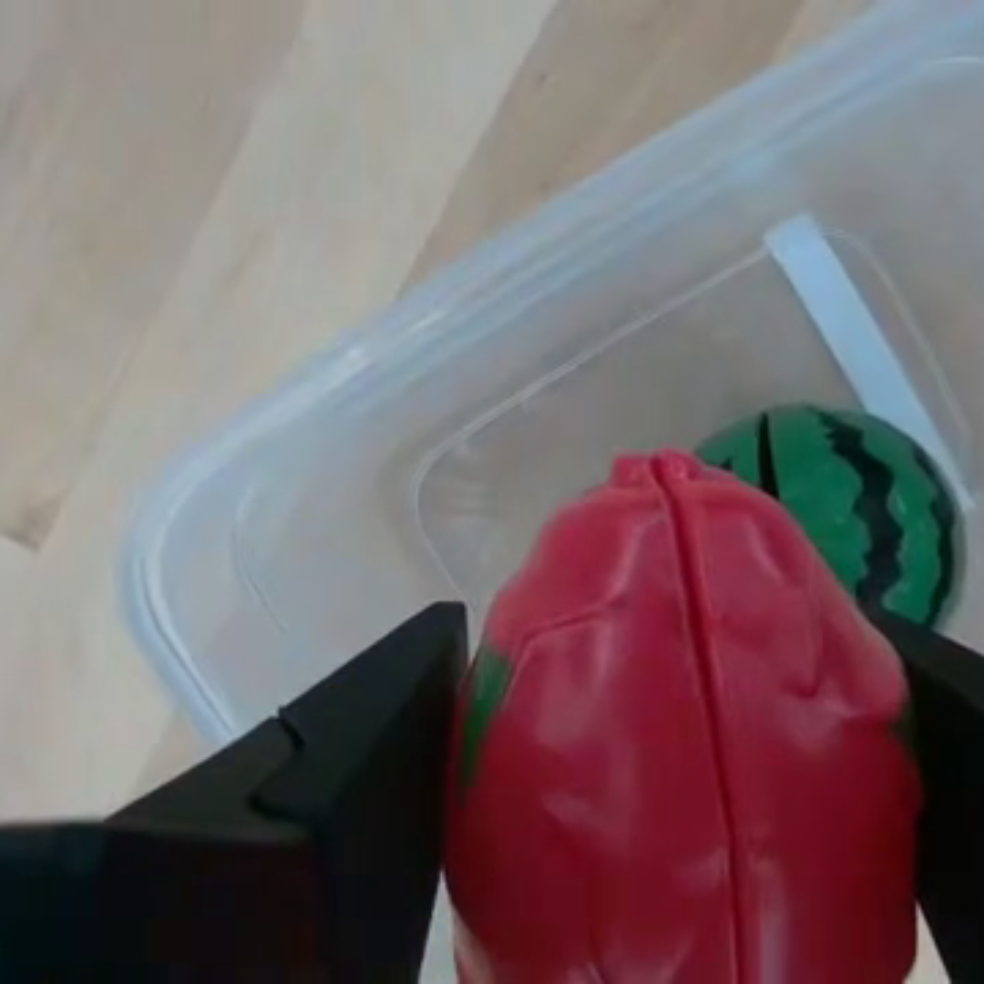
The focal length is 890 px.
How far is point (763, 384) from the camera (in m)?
0.210
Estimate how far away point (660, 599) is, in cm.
8.2
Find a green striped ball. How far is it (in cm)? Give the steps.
Position in the image: (848, 507)
Edge pixels: (768, 410), (954, 583)
Size in the image = √((954 − 768)² + (583 − 410)²) = 254 px
Actual size ≈ 4.8 cm
Distance from the camera = focal length × actual size ÷ size in the image = 890 × 4.8 ÷ 254 = 16.8 cm
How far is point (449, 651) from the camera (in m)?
0.092
